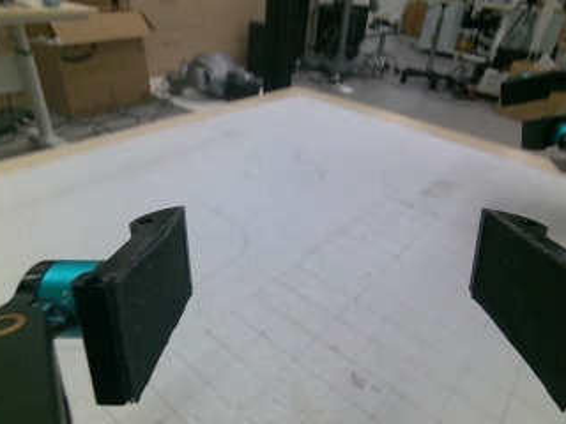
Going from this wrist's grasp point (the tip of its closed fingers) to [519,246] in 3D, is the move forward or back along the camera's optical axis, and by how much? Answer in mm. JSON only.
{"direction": "back", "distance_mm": 30}

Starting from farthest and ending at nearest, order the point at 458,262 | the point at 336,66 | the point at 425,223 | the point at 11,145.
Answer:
the point at 336,66
the point at 11,145
the point at 425,223
the point at 458,262

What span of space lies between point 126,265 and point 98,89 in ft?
8.097

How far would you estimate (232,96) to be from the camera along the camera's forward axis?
8.006 ft

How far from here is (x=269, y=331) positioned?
8.62 inches

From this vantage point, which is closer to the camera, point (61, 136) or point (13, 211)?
point (13, 211)

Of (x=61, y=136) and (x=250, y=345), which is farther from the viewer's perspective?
(x=61, y=136)

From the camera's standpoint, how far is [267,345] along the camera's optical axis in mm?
211

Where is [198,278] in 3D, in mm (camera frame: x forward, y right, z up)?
(252, -55, -43)

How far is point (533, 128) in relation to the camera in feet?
0.877

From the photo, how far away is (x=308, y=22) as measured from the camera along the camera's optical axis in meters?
3.503

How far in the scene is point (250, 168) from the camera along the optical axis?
38.9cm

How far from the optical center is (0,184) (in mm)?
334

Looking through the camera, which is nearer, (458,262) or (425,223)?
(458,262)

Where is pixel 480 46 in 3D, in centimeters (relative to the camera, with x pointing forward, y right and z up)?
(353.3, 185.4, 155.5)

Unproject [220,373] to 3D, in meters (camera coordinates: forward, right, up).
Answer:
(0.195, -0.032, -0.082)

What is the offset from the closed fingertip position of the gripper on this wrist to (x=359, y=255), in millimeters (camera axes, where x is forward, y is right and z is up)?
(169, 44, -24)

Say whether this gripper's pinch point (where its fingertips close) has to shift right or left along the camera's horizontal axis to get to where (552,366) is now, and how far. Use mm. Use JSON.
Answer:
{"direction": "right", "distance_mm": 40}

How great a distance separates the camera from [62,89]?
81.86 inches

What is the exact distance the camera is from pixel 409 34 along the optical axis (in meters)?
3.846

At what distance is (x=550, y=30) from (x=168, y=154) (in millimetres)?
3835

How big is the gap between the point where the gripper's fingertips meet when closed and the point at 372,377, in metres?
0.120

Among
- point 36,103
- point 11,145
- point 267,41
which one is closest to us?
point 267,41

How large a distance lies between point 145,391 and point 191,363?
0.025 metres

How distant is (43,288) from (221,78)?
2.554m

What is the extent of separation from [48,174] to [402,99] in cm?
298.2

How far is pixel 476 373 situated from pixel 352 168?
0.799ft
